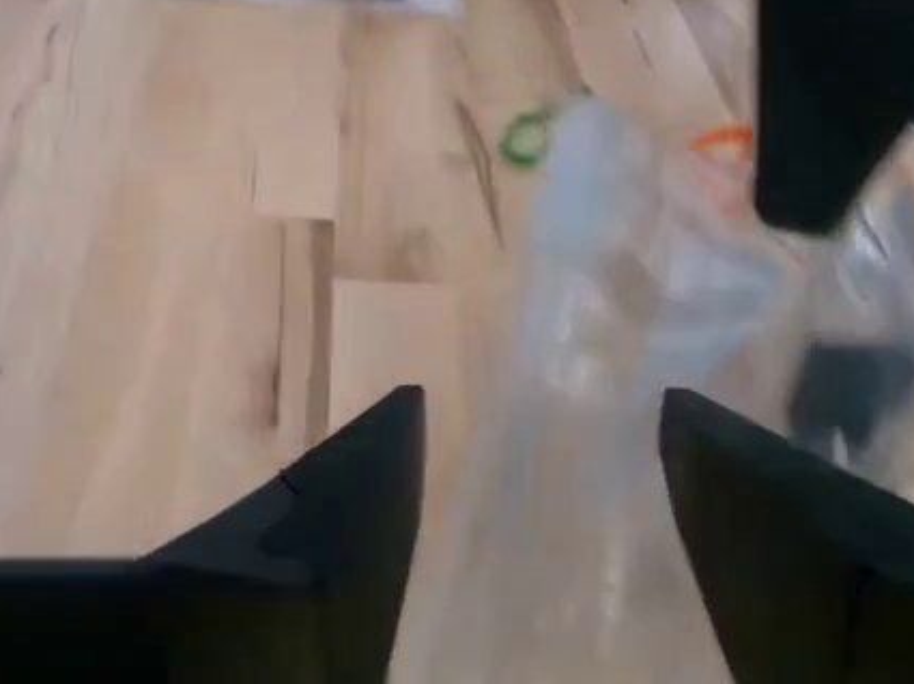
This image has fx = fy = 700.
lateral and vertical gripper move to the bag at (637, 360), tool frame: right: 0.050 m, down: 0.060 m
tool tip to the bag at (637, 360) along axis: 0.156 m
